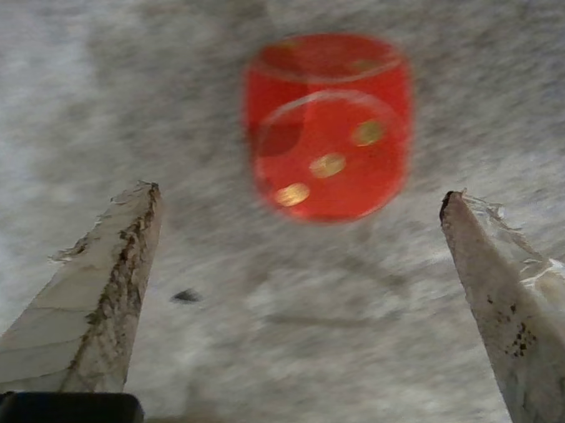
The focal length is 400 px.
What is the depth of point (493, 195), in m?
0.173
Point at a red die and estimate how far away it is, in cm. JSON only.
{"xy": [327, 127], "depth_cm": 10.5}
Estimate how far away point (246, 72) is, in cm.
14.9
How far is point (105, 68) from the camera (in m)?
0.153
